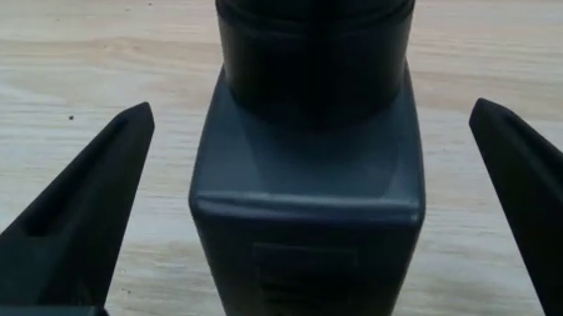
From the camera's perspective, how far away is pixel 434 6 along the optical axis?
0.831 feet

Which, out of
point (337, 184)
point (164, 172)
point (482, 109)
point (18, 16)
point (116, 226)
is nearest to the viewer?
point (337, 184)

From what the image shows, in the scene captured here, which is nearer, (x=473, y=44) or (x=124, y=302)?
(x=124, y=302)

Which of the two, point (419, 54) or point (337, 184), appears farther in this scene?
point (419, 54)

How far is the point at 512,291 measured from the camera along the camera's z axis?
0.445 ft

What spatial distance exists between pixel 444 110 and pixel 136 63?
0.17 m

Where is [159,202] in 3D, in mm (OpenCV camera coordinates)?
(-50, 18, 170)

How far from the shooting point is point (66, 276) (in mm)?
73

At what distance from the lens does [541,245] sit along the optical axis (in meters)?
0.09

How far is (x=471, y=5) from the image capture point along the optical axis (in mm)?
252

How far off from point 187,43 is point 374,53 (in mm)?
202

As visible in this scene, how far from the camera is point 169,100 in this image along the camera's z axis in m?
0.21

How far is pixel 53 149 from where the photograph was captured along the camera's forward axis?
195mm

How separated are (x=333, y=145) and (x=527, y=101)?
0.17 meters

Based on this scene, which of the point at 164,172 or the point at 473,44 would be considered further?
the point at 473,44

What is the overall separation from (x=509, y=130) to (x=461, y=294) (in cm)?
6.0

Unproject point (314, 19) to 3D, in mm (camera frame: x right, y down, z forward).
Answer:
(5, -20, 59)

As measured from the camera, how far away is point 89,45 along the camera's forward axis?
253 millimetres

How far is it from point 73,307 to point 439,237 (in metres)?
0.12

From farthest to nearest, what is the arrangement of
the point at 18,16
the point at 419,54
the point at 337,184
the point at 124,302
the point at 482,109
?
the point at 18,16
the point at 419,54
the point at 124,302
the point at 482,109
the point at 337,184

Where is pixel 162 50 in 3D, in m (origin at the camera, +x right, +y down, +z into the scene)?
(-0.071, -0.064, 0.242)

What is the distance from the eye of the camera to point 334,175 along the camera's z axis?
6.7cm

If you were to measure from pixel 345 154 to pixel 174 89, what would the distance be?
16.6 cm
